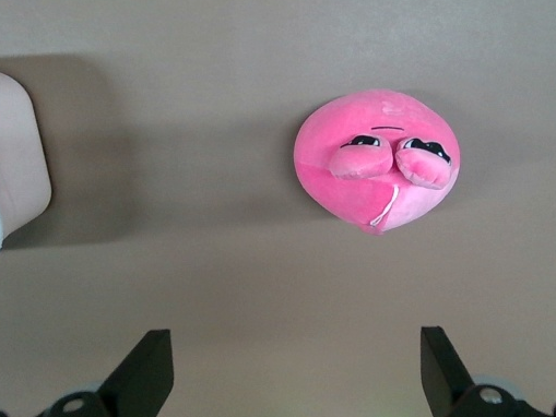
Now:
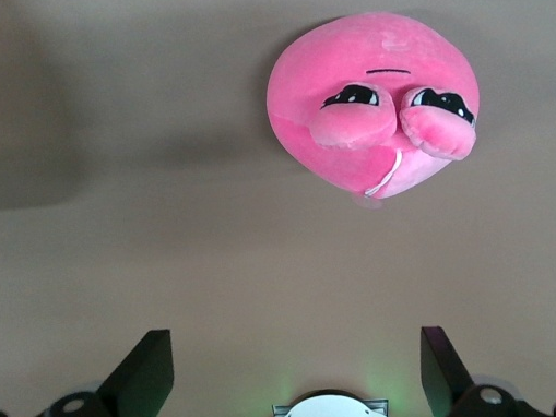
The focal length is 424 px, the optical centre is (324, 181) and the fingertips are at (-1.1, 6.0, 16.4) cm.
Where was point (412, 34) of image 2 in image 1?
[405, 104]
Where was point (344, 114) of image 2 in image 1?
[355, 151]
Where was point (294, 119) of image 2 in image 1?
[316, 164]
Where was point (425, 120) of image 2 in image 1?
[413, 157]
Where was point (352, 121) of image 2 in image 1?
[360, 155]
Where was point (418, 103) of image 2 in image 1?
[409, 146]
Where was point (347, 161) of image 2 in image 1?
[356, 195]
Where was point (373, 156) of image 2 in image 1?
[376, 191]
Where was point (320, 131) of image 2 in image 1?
[336, 164]
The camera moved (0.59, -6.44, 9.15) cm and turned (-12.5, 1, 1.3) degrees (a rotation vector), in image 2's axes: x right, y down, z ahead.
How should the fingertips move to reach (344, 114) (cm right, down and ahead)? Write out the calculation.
Same point in image 1: (355, 151)
Lens distortion: small
With the camera's turn undone = (355, 151) rotated by (12.5, -1, -1.3) degrees = (347, 54)
Disparity in y = 54 - 114 = -60 px
Pixels from centre = 54 - 181 = -127 px
Depth = (focal length * move down - pixels from centre * move ahead) / disparity = (424 * (-6.44) - (-127) * 9.15) / (-60) = (-2730.56 - (-1162.05)) / (-60) = -1568.51 / (-60) = 26.1 cm
Right of the camera = (x - centre x) * depth / focal length = (344 - 324) * 26.1 / 424 = 1.2 cm
Down from the camera = (y - centre y) * depth / focal length = (114 - 181) * 26.1 / 424 = -4.1 cm
Offset = (right, down, depth) - fingertips = (1.2, -4.1, 26.1) - (-1.1, 6.0, 16.4) = (2.3, -10.1, 9.7) cm
Between the fingers? no
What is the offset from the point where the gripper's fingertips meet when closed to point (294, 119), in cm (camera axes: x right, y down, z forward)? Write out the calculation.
Same point in image 1: (316, 164)
Lens distortion: small
With the camera's turn undone = (316, 164) rotated by (12.5, -1, -1.3) degrees = (307, 69)
Disparity in y = 69 - 119 = -50 px
Pixels from centre = 69 - 181 = -112 px
Depth = (focal length * move down - pixels from centre * move ahead) / disparity = (424 * (-6.44) - (-112) * 9.15) / (-50) = (-2730.56 - (-1024.8)) / (-50) = -1705.76 / (-50) = 34.1 cm
Right of the camera = (x - centre x) * depth / focal length = (294 - 324) * 34.1 / 424 = -2.4 cm
Down from the camera = (y - centre y) * depth / focal length = (119 - 181) * 34.1 / 424 = -5.0 cm
Offset = (right, down, depth) - fingertips = (-2.4, -5.0, 34.1) - (-1.1, 6.0, 16.4) = (-1.3, -11.0, 17.7) cm
Between the fingers? no
